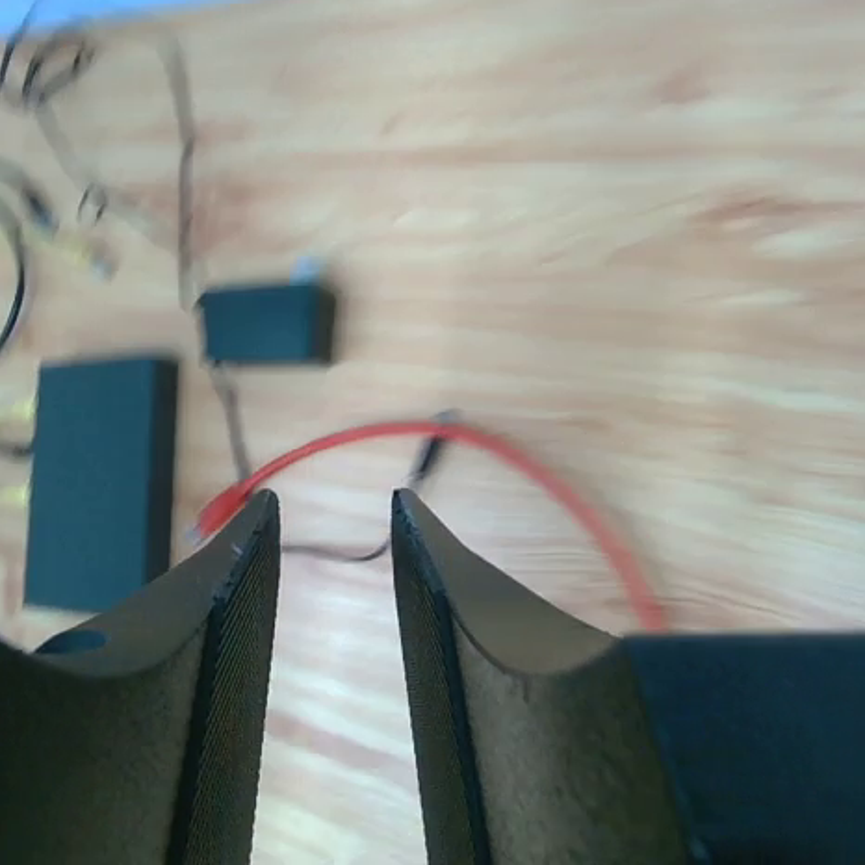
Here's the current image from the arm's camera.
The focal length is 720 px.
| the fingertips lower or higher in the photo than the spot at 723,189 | Lower. |
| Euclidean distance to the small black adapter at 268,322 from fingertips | 25.1 cm. |
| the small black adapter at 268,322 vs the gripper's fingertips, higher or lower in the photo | Higher. |
